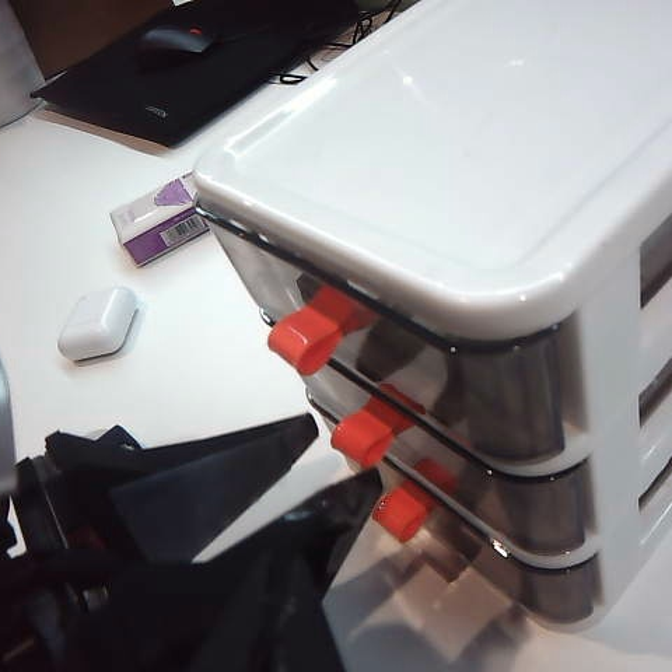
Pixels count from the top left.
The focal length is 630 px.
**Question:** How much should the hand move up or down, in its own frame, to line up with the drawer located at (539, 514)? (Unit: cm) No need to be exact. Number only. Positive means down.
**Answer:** 5

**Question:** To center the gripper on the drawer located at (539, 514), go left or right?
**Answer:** right

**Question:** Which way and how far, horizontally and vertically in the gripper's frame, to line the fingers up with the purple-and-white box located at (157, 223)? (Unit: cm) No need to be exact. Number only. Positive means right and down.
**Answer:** -14, 9

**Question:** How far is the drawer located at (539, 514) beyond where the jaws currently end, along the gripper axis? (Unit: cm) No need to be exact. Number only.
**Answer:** 6

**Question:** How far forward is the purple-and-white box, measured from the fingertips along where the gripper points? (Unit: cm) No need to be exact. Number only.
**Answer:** 38

